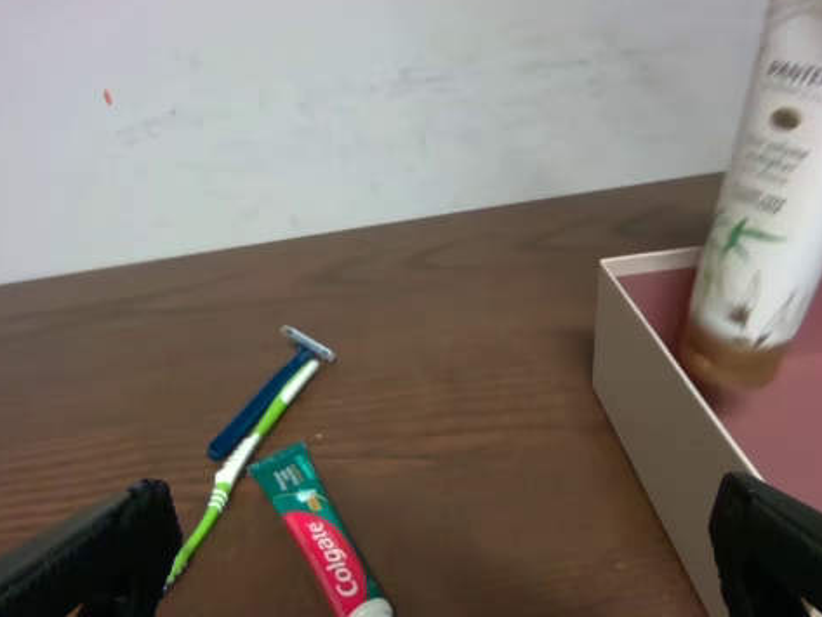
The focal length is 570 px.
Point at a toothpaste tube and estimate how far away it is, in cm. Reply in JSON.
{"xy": [284, 475], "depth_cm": 31.3}
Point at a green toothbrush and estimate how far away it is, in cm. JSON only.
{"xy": [230, 470], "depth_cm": 32.1}
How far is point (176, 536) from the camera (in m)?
0.096
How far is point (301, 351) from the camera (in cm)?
41.3
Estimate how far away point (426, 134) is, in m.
0.578
